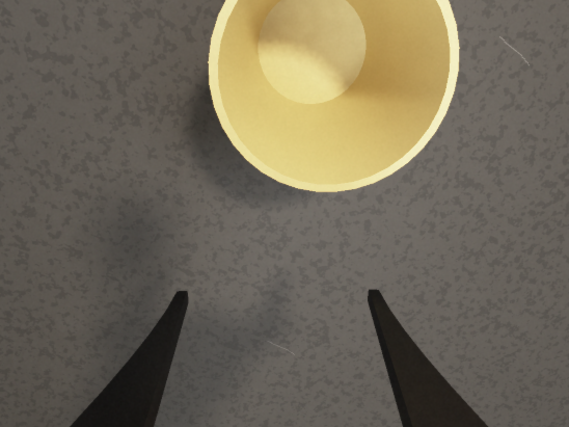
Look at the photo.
How much distance separates the camera from the cup seen at x=333, y=70 in cm?
21.9 cm from the camera.
How much distance separates the camera from the spot at x=527, y=187 in cm?
25.8 cm from the camera.
How much distance separates the camera from the spot at x=482, y=126 in cm?
24.0 cm from the camera.
